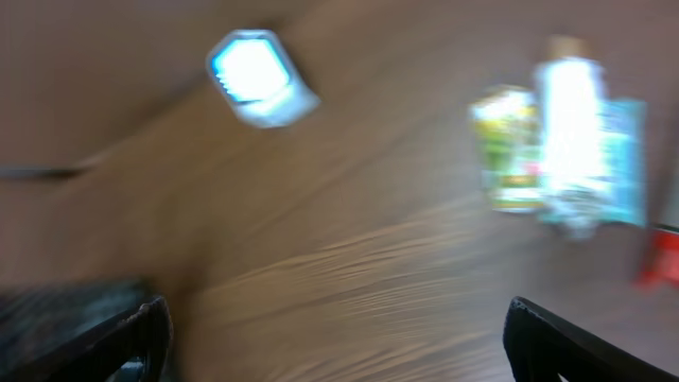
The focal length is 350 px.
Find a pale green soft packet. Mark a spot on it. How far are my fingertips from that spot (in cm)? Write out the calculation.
Where the fingertips would meet: pixel (335, 315), depth ≈ 9.5 cm
Pale green soft packet: pixel (626, 109), depth ≈ 36.8 cm
Ahead = object depth - fingertip depth = 36.8 - 9.5 = 27.3 cm
Right of the fingertips ≈ 31.3 cm
Down from the fingertips ≈ -12.1 cm
Total distance = √(ahead² + right² + down²) = √(27.3² + 31.3² + (-12.1)²) = 43.3 cm
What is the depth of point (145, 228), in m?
0.75
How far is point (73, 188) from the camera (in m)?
0.91
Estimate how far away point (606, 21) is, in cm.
37.9
